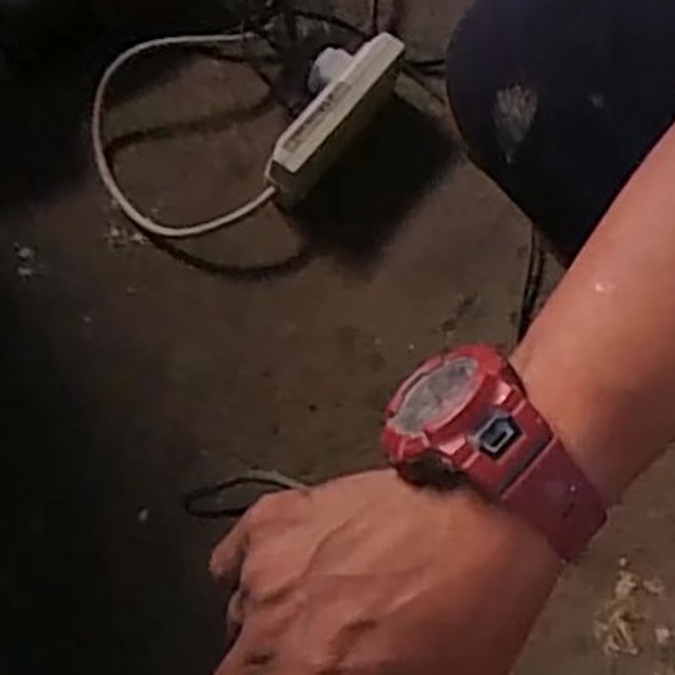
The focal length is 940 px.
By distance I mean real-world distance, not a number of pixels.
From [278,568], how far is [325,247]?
479 mm

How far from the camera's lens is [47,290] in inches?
29.41

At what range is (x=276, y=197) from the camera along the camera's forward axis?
2.533ft

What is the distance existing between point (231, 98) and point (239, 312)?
0.203 meters

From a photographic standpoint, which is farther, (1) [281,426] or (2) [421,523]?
(1) [281,426]

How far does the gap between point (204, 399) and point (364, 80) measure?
282mm

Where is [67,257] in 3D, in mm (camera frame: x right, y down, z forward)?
(-215, -63, 764)

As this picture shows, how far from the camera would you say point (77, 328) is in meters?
0.736

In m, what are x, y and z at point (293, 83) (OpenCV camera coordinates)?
(-0.036, -0.212, 0.802)

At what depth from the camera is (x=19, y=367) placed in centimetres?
70.7

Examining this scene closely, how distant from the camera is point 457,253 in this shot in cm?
76.1

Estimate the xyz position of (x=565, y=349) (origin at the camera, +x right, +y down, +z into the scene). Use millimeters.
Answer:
(76, 4, 313)

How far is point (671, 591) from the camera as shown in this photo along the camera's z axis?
628 mm

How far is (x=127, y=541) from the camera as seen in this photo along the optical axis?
2.159 ft

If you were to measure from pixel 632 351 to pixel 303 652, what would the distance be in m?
0.146

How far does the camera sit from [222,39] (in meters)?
0.824

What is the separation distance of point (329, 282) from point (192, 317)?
0.111m

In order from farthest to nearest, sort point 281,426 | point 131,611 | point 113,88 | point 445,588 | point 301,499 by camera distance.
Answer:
point 113,88 → point 281,426 → point 131,611 → point 301,499 → point 445,588

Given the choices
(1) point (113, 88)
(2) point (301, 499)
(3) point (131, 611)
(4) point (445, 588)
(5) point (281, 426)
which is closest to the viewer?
(4) point (445, 588)

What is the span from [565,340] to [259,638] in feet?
0.470

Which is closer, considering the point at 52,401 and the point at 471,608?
the point at 471,608

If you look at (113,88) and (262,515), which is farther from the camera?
(113,88)

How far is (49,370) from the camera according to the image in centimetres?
71.1
